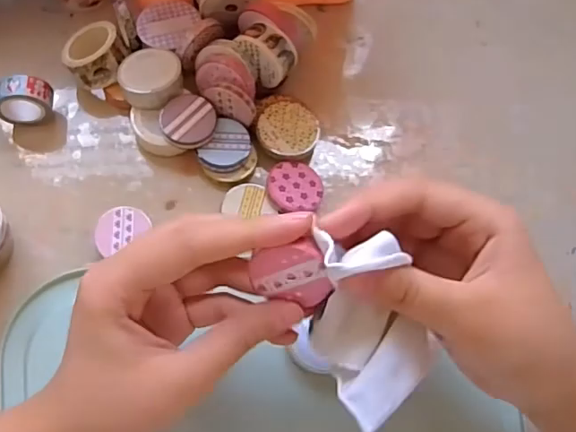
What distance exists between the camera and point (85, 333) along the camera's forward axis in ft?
0.690

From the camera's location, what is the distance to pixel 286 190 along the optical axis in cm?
33.3

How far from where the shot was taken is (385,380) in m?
0.219

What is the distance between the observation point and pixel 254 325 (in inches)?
8.88

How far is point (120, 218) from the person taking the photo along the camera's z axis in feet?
1.046

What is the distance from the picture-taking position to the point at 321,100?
1.240 feet

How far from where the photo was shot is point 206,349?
216 millimetres

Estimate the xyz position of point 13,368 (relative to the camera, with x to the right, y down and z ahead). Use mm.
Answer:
(-156, 92, 283)

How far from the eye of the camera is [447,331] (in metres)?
0.216

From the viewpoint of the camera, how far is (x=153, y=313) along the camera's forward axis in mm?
240
